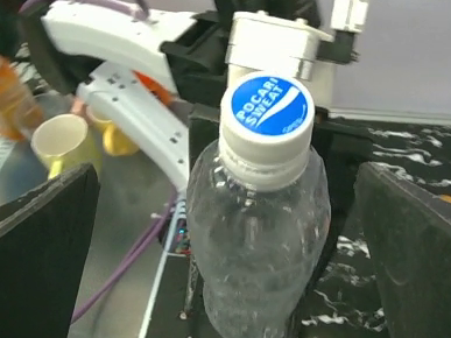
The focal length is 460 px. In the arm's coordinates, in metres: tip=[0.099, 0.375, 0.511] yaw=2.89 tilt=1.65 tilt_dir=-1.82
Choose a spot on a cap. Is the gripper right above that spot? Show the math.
Cap: pixel (266, 122)
Going straight down, the gripper lands at: (222, 169)
Gap right in the image ≈ 0.015 m
Gap up in the image ≈ 0.003 m
Image right, in the arm's axes = (cos(yaw), sin(yaw)) = (cos(2.89), sin(2.89)) = (-0.969, 0.249)
Image up, in the arm's axes = (-sin(yaw), cos(yaw)) = (-0.249, -0.969)
Move = gap right × image right + gap up × image up = 0.015 × (-0.969, 0.249) + 0.003 × (-0.249, -0.969) = (-0.015, 0.001) m
Target = tip + move = (0.099, 0.375) + (-0.015, 0.001) = (0.084, 0.376) m
Length of the move = √((-0.015)² + 0.001²) = 0.015 m
Lined up (within 0.02 m)? 0.015 < 0.02, so yes
